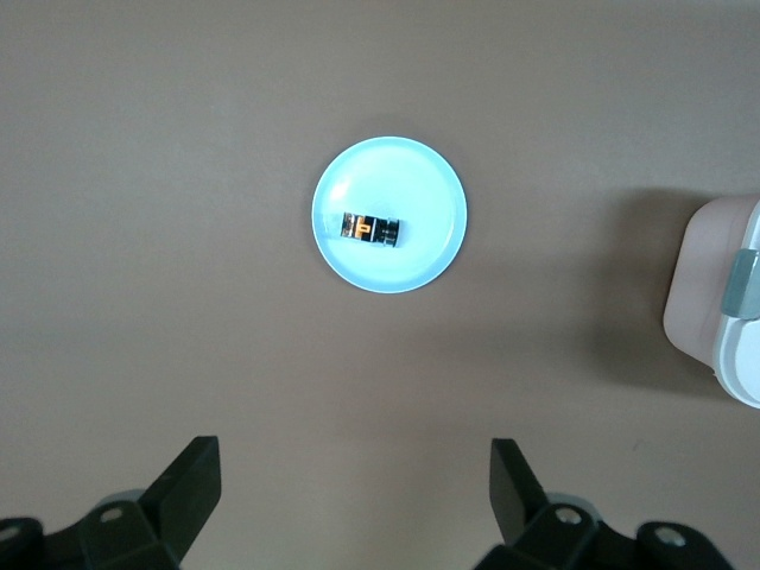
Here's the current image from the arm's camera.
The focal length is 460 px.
For the pale blue plate, is its width over 10 cm? Yes
Please report the distance between the lens and the pale blue plate. Answer in a sentence. The camera is 55.7 cm from the pale blue plate.
